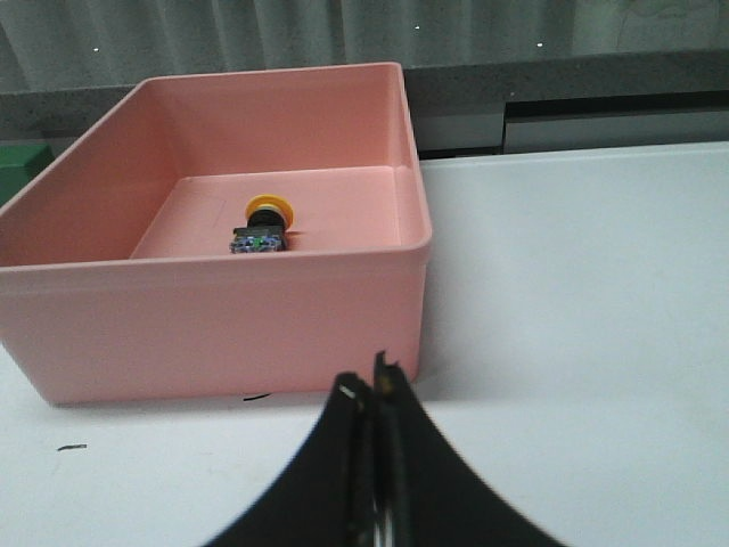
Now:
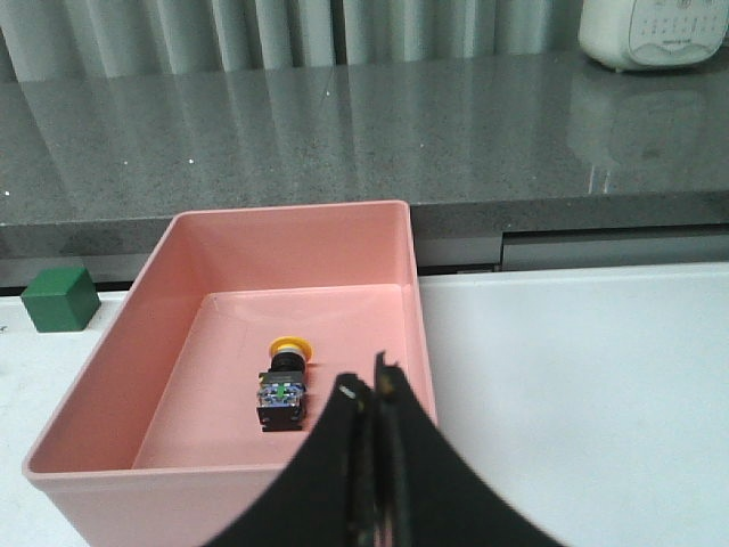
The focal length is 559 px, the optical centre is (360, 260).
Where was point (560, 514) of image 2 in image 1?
[572, 354]
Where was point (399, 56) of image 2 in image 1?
out of view
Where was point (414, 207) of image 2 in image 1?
[407, 72]
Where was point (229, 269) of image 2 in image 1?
[204, 147]
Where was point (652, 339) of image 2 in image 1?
[670, 203]
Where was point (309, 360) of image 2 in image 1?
[290, 227]
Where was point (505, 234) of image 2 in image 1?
[507, 106]
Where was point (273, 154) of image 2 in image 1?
[255, 40]
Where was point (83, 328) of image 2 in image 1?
hidden
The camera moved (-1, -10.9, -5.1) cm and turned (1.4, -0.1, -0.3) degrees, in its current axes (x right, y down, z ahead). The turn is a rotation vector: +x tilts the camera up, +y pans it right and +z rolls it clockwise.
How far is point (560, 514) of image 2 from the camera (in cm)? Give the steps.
Same point in image 1: (572, 354)
Lens distortion: small
Corrected for the turn = (572, 354) rotated by (-1.4, 0.1, 0.3) degrees = (574, 369)
Disparity in y = 369 − 514 = -145 px
Pixels from centre = 369 − 260 = 109 px
Depth = (focal length × move down − pixels from centre × move ahead) ÷ disparity = (559 × (-10.9) − 109 × (-5.1)) ÷ (-145) = (-6093.1 − (-555.9)) ÷ (-145) = -5537.2 ÷ (-145) = 38.2 cm
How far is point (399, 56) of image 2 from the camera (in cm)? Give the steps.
Same point in image 1: out of view, so can't triangulate
Depth by eye ≈ 111.5 cm
